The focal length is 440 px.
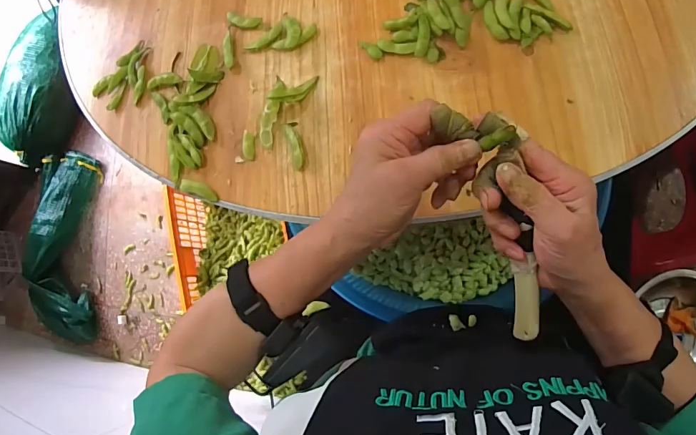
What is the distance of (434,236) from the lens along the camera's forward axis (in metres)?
0.58

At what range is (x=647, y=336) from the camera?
280mm

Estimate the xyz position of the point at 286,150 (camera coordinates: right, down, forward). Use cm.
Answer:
(-6.1, -6.5, 42.6)

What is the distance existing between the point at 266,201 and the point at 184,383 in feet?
0.62

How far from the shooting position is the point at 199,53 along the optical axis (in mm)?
446

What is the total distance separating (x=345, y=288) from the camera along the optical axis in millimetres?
532

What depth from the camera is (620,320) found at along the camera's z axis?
28.0cm

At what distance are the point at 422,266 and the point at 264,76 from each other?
0.31 meters

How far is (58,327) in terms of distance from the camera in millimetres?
1301

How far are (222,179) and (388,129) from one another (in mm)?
211

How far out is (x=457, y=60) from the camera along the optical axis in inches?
15.68

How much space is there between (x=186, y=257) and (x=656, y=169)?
1.31m

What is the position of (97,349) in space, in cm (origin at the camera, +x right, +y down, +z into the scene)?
(-95.5, 47.8, 140.2)

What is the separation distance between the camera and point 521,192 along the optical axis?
275 millimetres

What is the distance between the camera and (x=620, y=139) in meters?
0.35

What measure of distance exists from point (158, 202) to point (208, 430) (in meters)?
1.25

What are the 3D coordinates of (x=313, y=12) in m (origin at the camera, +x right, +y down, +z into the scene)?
(-0.042, -0.221, 0.439)

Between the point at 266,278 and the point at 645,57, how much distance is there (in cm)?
42.4
